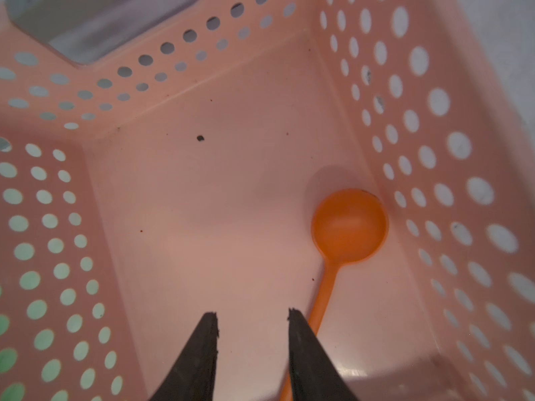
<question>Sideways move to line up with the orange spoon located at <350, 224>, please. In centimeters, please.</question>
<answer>5.7 centimeters right</answer>
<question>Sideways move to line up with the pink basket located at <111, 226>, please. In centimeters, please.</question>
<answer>9.9 centimeters left</answer>
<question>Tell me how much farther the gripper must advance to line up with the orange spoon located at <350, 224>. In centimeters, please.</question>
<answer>4.3 centimeters</answer>
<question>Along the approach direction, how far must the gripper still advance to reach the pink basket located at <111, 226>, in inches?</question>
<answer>3.1 inches</answer>
